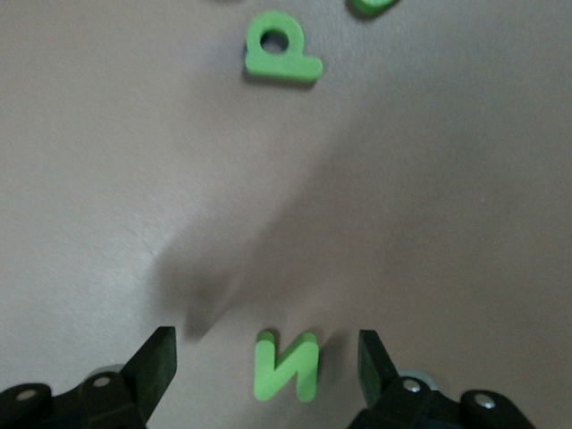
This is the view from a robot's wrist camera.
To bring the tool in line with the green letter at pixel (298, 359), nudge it right.
